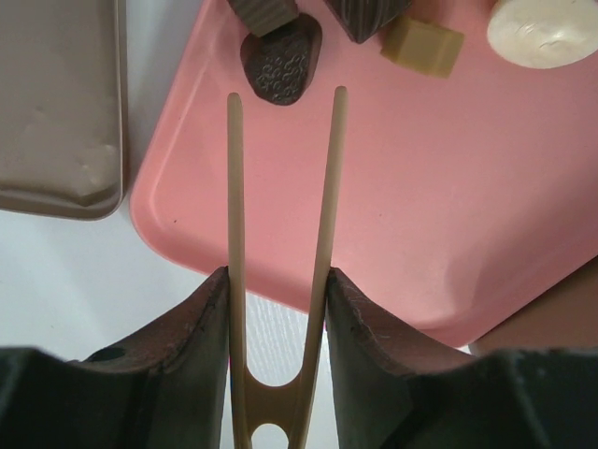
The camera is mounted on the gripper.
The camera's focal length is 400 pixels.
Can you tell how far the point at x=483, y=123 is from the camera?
180 millimeters
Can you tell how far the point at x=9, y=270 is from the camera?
238 millimeters
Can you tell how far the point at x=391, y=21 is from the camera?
148 millimeters
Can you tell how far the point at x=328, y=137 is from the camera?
184 millimeters
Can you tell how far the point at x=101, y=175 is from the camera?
195 millimeters
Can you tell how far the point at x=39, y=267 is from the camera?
236 millimeters
